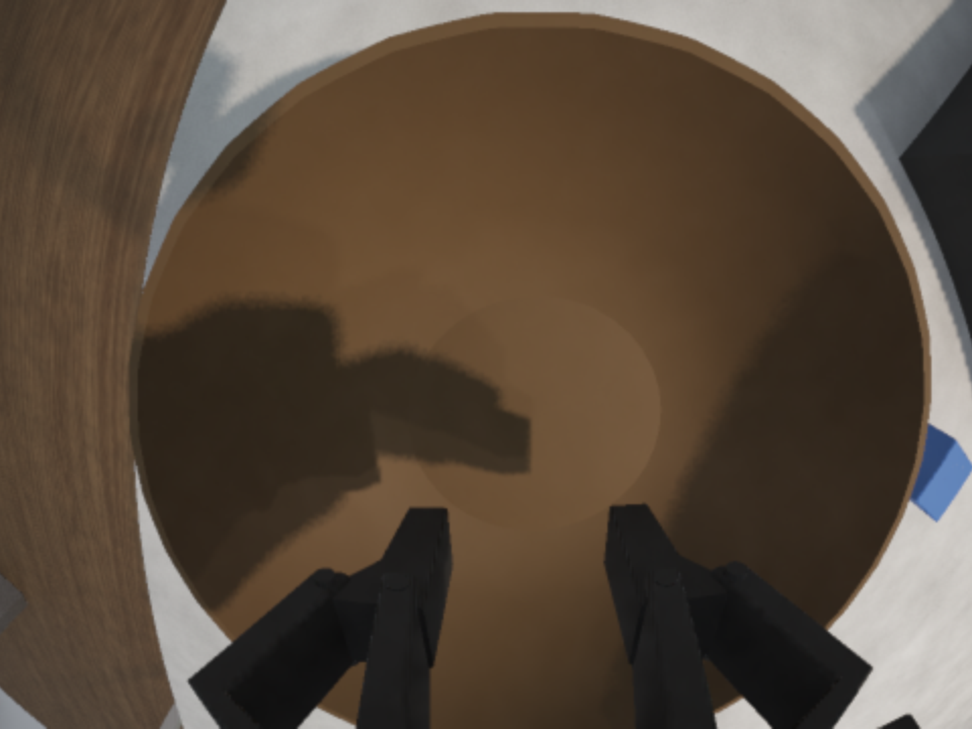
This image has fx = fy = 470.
- Is it the bowl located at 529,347 or the block that's closer to the gripper fingers?
- The bowl sits closer.
- What left-right shift would put the TCP in line with pixel 505,586?
- Around 7 mm to the left.
- lateral offset of pixel 468,353 from the gripper fingers?
- About 17 mm to the left.
- how should u move the fingers to reach pixel 525,385 (side, height, depth)
- 1 mm to the left, 29 mm up and 37 mm forward to reach pixel 525,385.
- From the fingertips, how far forward (along the gripper axis) is pixel 468,353?
- 36 mm.
- How far should I advance the hand so its fingertips are level with pixel 505,586?
- About 30 mm.
